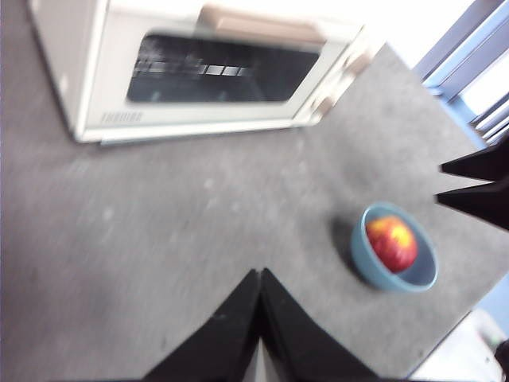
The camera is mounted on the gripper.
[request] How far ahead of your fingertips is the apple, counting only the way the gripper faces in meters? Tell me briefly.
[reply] Something like 0.298 m.
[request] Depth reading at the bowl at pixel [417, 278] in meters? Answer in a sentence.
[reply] That's 0.474 m.
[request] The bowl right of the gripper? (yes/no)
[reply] Yes
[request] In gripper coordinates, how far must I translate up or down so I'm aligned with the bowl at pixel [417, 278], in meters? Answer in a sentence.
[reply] Shift 0.201 m down.
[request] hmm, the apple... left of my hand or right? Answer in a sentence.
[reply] It's right for the apple.
